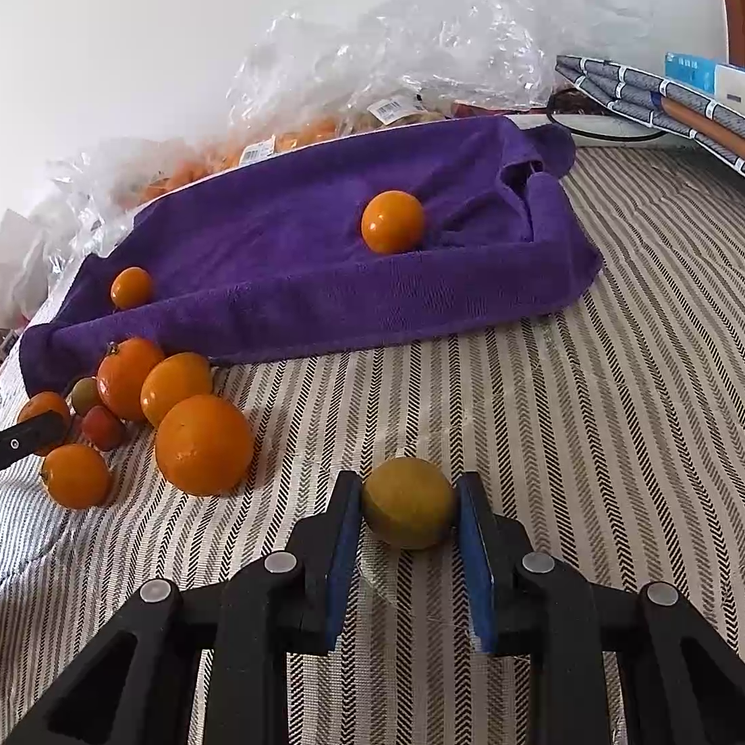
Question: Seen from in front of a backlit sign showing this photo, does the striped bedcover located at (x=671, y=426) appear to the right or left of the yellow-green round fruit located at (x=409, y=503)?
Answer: right

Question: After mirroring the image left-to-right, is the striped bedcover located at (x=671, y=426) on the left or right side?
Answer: left

